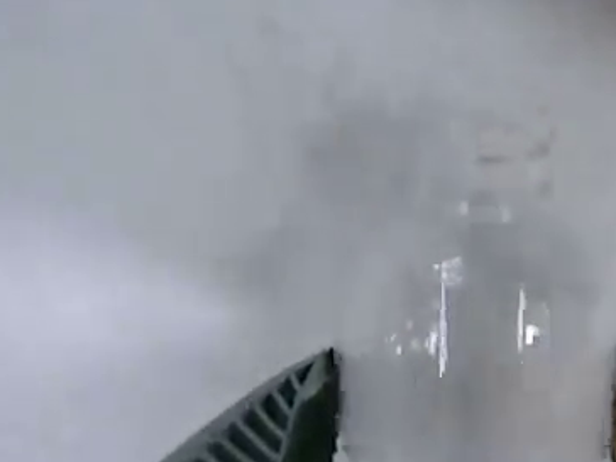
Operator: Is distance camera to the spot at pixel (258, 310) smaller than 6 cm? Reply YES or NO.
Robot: NO
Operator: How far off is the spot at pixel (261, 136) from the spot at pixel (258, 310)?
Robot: Roughly 3 cm.
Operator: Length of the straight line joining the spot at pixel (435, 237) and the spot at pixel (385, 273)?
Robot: 1 cm or so.
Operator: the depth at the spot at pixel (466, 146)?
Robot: Around 13 cm.
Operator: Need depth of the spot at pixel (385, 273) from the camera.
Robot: 13 cm or so.
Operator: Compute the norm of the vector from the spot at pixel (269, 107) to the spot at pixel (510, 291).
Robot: Estimated: 5 cm.
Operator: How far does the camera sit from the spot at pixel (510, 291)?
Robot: Its depth is about 13 cm.
